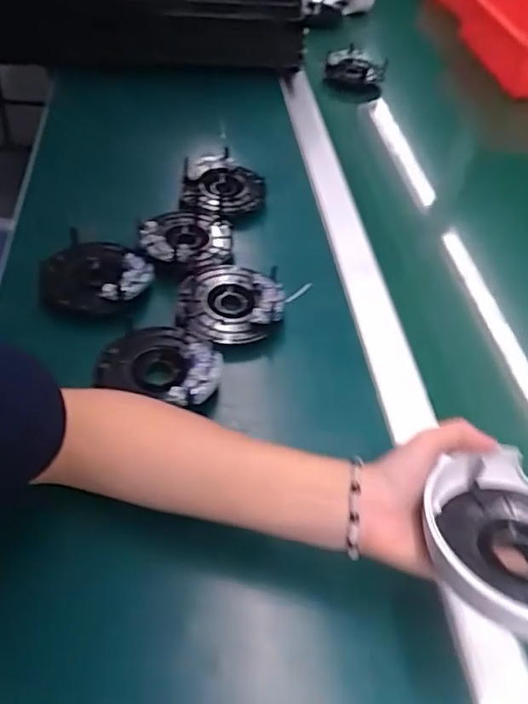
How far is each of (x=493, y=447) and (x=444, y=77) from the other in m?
0.94

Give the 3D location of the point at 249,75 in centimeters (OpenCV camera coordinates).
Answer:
(-2.2, -40.1, 81.8)

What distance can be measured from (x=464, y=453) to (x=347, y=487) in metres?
0.08

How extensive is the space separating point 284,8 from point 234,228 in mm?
424

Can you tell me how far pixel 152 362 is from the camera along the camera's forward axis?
48.6 cm

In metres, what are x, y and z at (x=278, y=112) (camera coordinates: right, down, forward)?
(0.022, -0.348, 0.817)

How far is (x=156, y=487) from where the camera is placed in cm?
36.1

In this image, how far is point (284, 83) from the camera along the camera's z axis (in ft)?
2.97

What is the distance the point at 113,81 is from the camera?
904mm

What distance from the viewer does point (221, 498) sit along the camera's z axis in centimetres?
35.3

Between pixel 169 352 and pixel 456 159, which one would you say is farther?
pixel 456 159

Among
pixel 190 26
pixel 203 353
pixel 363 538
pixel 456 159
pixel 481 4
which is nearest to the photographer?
pixel 363 538

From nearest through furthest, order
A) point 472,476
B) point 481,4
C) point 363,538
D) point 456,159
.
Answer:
point 363,538, point 472,476, point 481,4, point 456,159

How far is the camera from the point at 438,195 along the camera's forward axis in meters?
1.50

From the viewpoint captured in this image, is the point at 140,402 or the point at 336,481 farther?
the point at 140,402

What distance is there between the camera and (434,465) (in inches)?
13.74

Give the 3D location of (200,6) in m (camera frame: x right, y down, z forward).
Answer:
(-0.095, -0.518, 0.846)

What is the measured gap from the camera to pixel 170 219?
2.019 feet

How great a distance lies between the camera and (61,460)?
36.0 cm

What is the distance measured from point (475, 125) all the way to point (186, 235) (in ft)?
2.70

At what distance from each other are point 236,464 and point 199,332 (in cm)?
18.5

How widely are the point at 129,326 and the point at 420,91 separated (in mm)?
907
